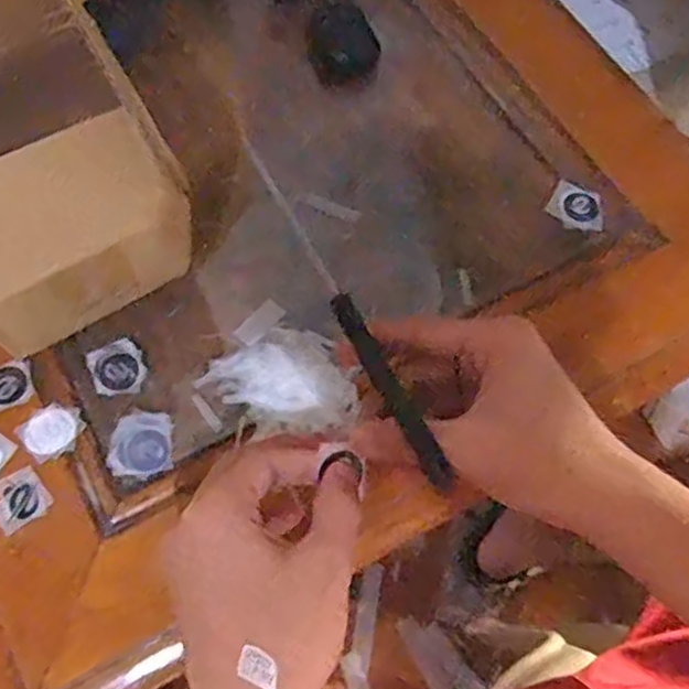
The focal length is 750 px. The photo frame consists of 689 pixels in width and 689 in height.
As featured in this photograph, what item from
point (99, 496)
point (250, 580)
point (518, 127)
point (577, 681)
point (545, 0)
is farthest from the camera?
point (545, 0)

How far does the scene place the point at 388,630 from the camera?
0.96 m

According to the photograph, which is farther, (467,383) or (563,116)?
(563,116)

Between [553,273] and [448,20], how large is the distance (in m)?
0.23

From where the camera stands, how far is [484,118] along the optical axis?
1.847ft

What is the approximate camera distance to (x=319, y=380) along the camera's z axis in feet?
1.52

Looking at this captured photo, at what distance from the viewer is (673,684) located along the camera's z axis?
48.7 cm

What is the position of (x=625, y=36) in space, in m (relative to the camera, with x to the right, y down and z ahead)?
(0.237, -0.261, 0.634)

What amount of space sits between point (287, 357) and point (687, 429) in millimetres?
806

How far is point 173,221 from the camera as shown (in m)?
0.40

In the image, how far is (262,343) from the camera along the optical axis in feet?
1.55

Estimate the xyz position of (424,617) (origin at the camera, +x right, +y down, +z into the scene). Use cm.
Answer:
(10.2, 35.0, 96.7)

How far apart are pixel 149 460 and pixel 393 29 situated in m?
0.39

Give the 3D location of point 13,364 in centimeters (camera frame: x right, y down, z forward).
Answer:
(-20.5, 1.2, 45.6)

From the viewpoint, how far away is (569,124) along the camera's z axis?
1.836 feet

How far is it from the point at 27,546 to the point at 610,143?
0.47 metres

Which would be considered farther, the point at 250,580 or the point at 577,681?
the point at 577,681

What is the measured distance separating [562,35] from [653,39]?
0.10m

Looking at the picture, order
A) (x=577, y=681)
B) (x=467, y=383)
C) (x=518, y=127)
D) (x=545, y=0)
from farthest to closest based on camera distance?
(x=545, y=0)
(x=518, y=127)
(x=577, y=681)
(x=467, y=383)

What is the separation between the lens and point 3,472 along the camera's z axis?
42.9 cm

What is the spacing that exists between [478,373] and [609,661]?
0.27 meters

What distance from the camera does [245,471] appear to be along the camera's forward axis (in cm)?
34.6

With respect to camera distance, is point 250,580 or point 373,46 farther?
point 373,46
